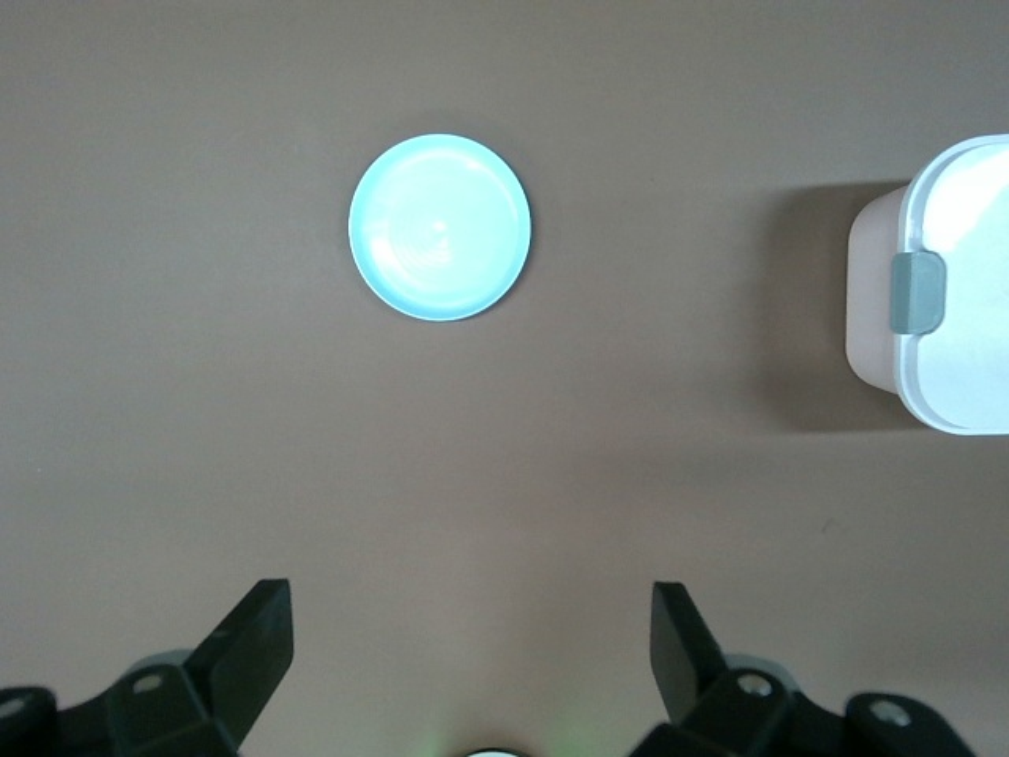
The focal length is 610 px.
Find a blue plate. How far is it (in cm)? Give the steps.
Pixel: (442, 227)
Edges: (440, 134), (440, 320)
Size in pixels = 320 − 134 = 186 px
Real size ≈ 18.6 cm
Distance from the camera = focal length × real size / size in pixels = 610 × 18.6 / 186 = 61.0 cm
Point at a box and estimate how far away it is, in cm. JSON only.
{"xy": [946, 302], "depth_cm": 48.3}
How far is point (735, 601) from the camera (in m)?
0.69
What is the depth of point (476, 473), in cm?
67.2
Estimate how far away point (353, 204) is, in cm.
61.9
